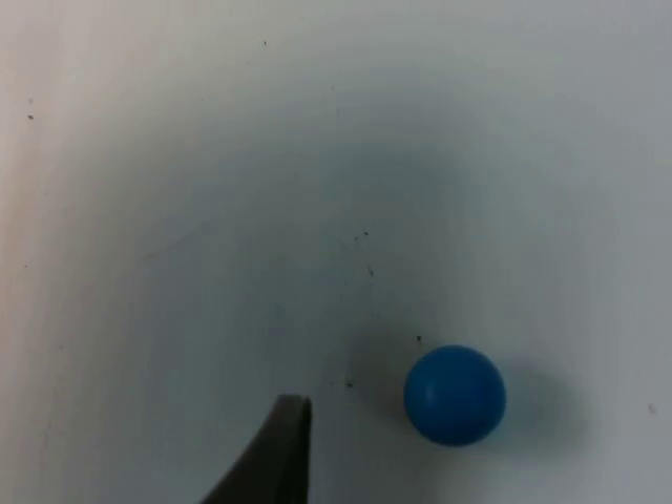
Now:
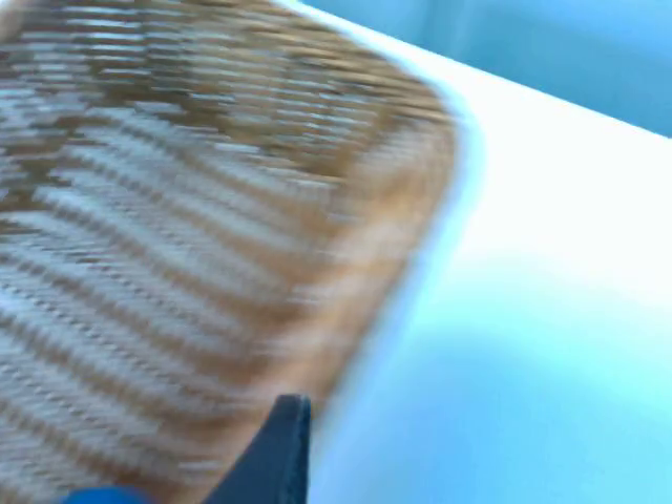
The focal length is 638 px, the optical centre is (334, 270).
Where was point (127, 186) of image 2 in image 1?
out of view
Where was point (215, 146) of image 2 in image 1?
out of view
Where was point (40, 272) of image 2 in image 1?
out of view
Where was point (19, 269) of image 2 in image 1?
out of view
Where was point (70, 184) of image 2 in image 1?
out of view
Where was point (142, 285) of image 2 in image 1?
out of view
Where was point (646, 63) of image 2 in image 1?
out of view
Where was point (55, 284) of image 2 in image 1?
out of view
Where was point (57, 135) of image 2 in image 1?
out of view
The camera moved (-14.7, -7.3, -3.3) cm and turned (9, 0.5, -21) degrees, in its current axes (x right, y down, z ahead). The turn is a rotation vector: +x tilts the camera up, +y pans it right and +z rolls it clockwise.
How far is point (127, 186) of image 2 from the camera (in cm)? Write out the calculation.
Match in image 1: out of view, so can't triangulate
Depth by eye ≈ 41.3 cm
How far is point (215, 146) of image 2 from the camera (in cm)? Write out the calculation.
Match in image 1: out of view, so can't triangulate
Depth by eye ≈ 42.5 cm
